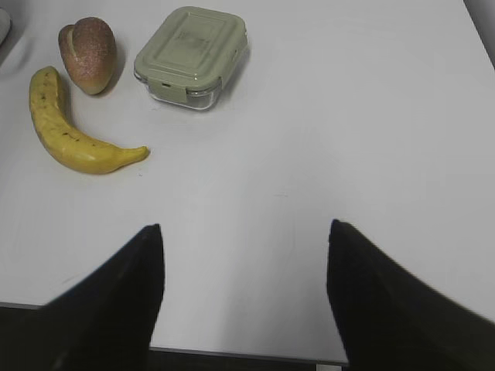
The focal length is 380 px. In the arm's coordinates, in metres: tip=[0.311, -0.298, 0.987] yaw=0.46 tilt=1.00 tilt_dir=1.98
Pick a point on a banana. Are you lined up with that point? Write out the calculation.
Banana: pixel (65, 131)
Where the gripper would land if it went straight down: (216, 353)
Gap right in the picture ≈ -0.161 m
Gap up in the picture ≈ 0.204 m
Picture right, in the arm's axes = (cos(yaw), sin(yaw)) = (cos(0.46), sin(0.46)) = (0.896, 0.444)
Picture up, in the arm's axes = (-sin(yaw), cos(yaw)) = (-0.444, 0.896)
Move = gap right * picture right + gap up * picture up = -0.161 * (0.896, 0.444) + 0.204 * (-0.444, 0.896) = (-0.235, 0.111) m
New position = tip + move = (0.311, -0.298) + (-0.235, 0.111) = (0.076, -0.187) m
Distance to move = sqrt((-0.235)^2 + 0.111^2) = 0.260 m
Lined up (within 0.02 m)? 0.260 >= 0.02, so no
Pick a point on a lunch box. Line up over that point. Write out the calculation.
Lunch box: pixel (192, 54)
Where the gripper would land if it went straight down: (216, 353)
Gap right in the picture ≈ -0.039 m
Gap up in the picture ≈ 0.302 m
Picture right, in the arm's axes = (cos(yaw), sin(yaw)) = (cos(0.46), sin(0.46)) = (0.896, 0.444)
Picture up, in the arm's axes = (-sin(yaw), cos(yaw)) = (-0.444, 0.896)
Move = gap right * picture right + gap up * picture up = -0.039 * (0.896, 0.444) + 0.302 * (-0.444, 0.896) = (-0.169, 0.253) m
New position = tip + move = (0.311, -0.298) + (-0.169, 0.253) = (0.142, -0.045) m
Distance to move = sqrt((-0.169)^2 + 0.253^2) = 0.304 m
Lined up before moving (within 0.02 m)? 0.304 >= 0.02, so no
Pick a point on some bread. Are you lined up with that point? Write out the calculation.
Bread: pixel (90, 52)
Where the gripper would land if it went straight down: (216, 353)
Gap right in the picture ≈ -0.156 m
Gap up in the picture ≈ 0.313 m
Picture right, in the arm's axes = (cos(yaw), sin(yaw)) = (cos(0.46), sin(0.46)) = (0.896, 0.444)
Picture up, in the arm's axes = (-sin(yaw), cos(yaw)) = (-0.444, 0.896)
Move = gap right * picture right + gap up * picture up = -0.156 * (0.896, 0.444) + 0.313 * (-0.444, 0.896) = (-0.279, 0.211) m
New position = tip + move = (0.311, -0.298) + (-0.279, 0.211) = (0.032, -0.087) m
Distance to move = sqrt((-0.279)^2 + 0.211^2) = 0.350 m
Lined up (within 0.02 m)? 0.350 >= 0.02, so no
